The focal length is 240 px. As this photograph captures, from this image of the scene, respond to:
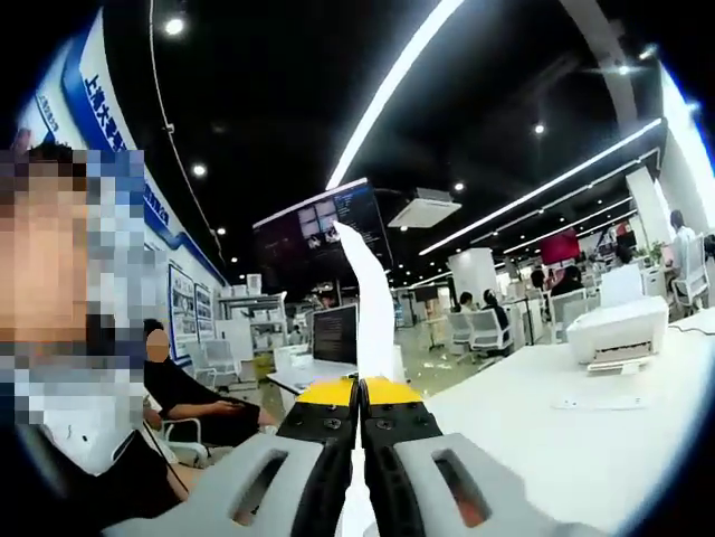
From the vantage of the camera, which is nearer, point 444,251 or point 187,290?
point 187,290

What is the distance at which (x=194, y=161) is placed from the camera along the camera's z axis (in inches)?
77.00

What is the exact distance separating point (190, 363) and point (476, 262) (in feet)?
20.240

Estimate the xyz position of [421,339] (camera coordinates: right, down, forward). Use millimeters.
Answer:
(1471, 1560, 5149)

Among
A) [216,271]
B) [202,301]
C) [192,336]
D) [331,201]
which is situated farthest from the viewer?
[216,271]

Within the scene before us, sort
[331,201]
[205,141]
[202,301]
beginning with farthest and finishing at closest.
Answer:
1. [202,301]
2. [205,141]
3. [331,201]

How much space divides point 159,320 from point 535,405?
8.745 ft

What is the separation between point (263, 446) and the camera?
0.050 m

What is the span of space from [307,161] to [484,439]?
2.805m

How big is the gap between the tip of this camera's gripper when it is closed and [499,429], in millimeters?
522

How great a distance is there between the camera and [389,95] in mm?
1345

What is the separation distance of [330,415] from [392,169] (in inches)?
122.57

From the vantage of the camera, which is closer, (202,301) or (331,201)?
(331,201)

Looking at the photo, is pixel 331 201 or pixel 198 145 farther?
pixel 198 145

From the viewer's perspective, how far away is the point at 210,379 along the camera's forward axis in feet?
7.337

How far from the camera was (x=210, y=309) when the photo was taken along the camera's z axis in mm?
3634

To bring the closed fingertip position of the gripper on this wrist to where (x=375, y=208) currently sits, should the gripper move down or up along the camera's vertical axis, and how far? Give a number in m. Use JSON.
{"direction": "up", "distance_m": 0.291}

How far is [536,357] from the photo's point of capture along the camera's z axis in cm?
77.1

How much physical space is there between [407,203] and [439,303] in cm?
293.4

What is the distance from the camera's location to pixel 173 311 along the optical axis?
6.610 ft

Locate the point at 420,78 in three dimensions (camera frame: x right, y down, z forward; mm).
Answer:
(556, -1714, 1512)

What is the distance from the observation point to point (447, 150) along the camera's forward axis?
8.210ft

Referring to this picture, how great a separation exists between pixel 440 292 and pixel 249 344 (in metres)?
4.353

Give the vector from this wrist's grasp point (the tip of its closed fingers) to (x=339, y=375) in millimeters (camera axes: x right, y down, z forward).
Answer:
(-76, 298, 622)

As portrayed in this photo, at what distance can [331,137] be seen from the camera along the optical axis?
216.1cm

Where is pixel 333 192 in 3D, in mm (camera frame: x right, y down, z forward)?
(-96, -310, 887)

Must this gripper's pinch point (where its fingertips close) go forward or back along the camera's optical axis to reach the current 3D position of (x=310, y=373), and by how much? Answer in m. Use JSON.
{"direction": "forward", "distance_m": 0.703}
